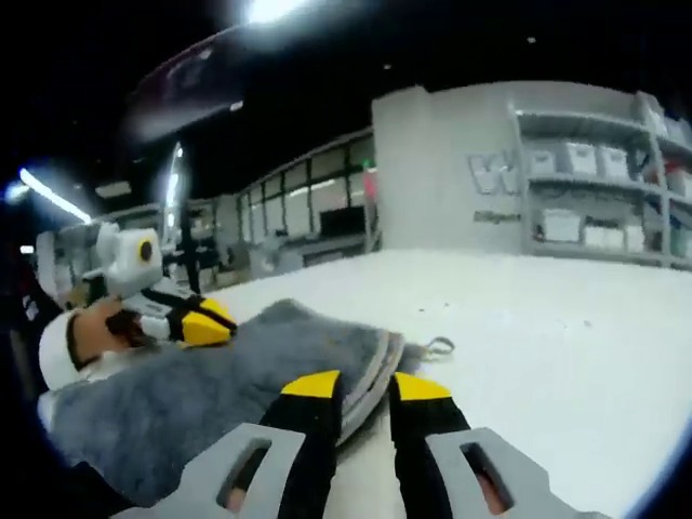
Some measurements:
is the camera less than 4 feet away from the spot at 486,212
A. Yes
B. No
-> B
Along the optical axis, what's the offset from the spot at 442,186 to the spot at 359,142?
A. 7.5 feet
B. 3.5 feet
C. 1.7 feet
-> B
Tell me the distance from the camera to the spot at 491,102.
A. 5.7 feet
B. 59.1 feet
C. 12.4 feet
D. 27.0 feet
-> A
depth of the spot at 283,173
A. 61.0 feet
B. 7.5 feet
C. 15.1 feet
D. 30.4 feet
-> C
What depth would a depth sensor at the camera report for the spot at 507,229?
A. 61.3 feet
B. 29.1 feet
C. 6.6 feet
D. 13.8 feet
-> C
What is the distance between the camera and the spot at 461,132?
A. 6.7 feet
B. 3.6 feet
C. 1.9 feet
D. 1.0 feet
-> A
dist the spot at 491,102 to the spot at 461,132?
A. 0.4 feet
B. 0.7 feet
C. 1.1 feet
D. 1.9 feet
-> D
